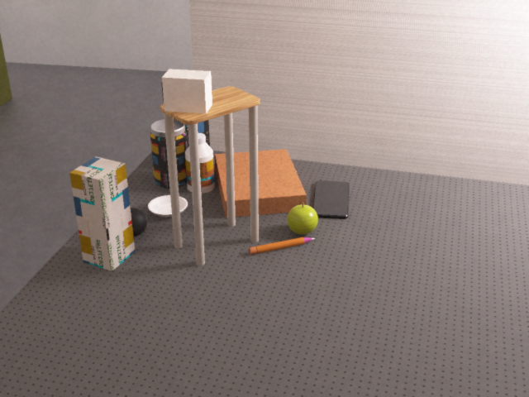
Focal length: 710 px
The estimated depth of the marker at [278, 245] from the camera is 4.4 ft.
Comparing the spot at pixel [75, 199] with the spot at pixel [160, 184], the object at greater depth is the spot at pixel [160, 184].
As for the spot at pixel [113, 259] and the phone at [331, 199], the farther away is the phone at [331, 199].
Between the block at [187, 91] and the marker at [278, 245], the distance is 1.1 ft.
Of the block at [187, 91] and the spot at pixel [280, 163], the one sitting further away is the spot at pixel [280, 163].
In this image, the depth of the spot at pixel [345, 338] is roughly 3.7 ft.
The scene depth at the bowl at [164, 206] is 4.9 ft.
Relative to the camera, the spot at pixel [492, 269] sits at a depth of 4.2 ft.
